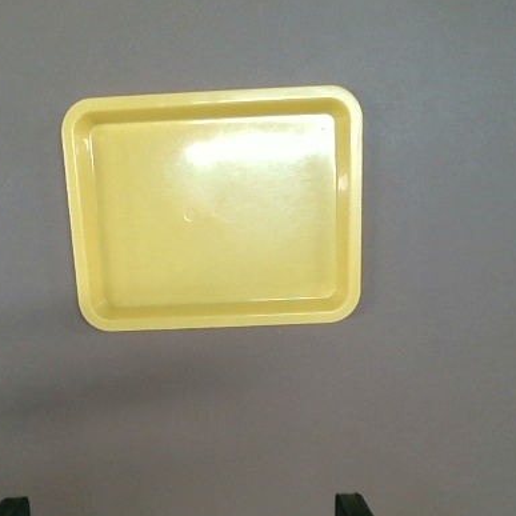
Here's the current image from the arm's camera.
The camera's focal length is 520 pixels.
(1) Can you estimate how wide the yellow tray located at (x=216, y=200) actually is in mm? Reply in plain English.
Solution: That'd be about 329 mm.
(2) For this image, determine the depth of the yellow tray located at (x=216, y=200). Give it in mm. Reply in plain English.
Solution: Somewhere near 609 mm.
